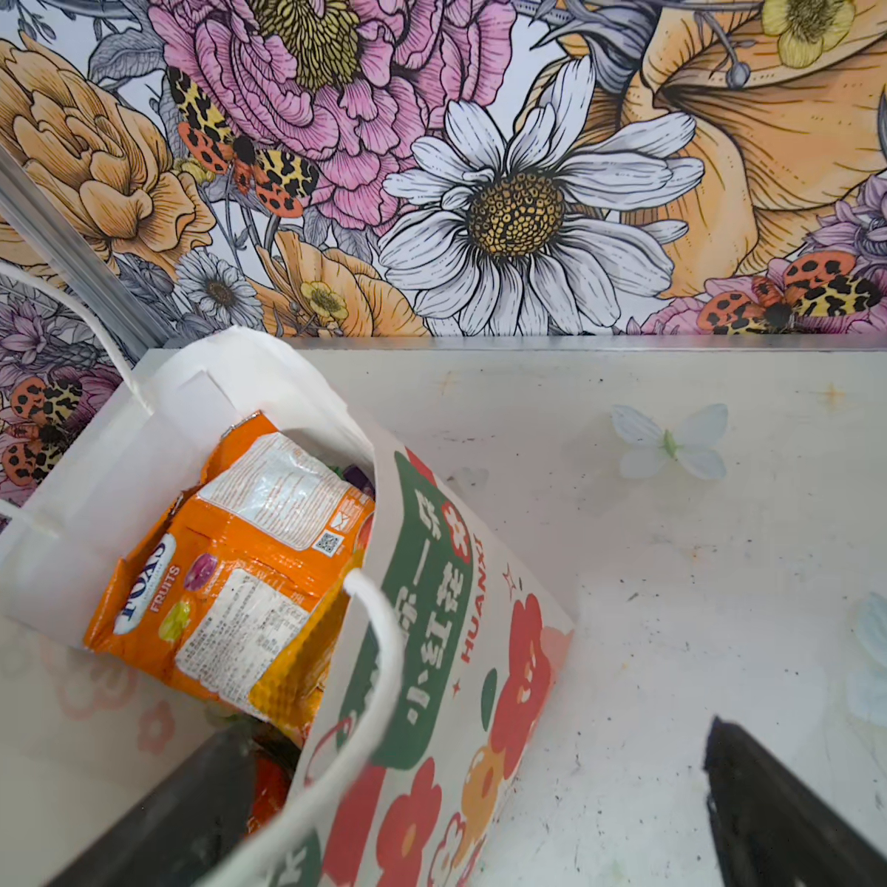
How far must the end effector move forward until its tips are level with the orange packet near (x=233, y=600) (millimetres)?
125mm
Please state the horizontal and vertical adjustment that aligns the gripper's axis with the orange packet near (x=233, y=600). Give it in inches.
Left: 4.4in and down: 2.8in
